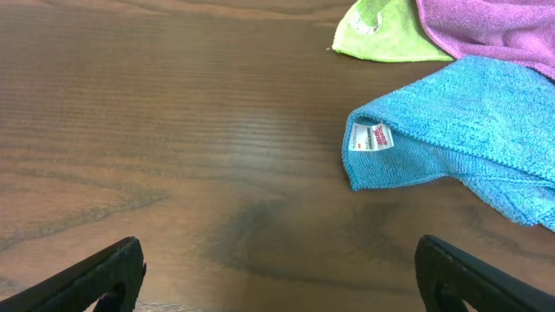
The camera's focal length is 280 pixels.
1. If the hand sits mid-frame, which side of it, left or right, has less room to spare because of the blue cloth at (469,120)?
right
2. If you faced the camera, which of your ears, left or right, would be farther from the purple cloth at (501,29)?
right
